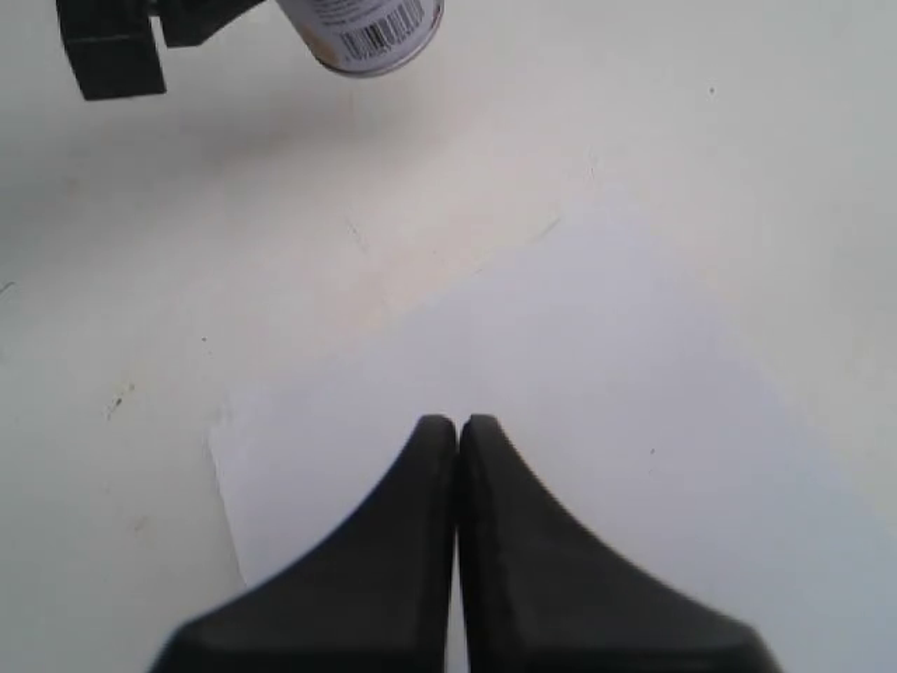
[INFO] gripper tip distance to the can: 20.6 centimetres
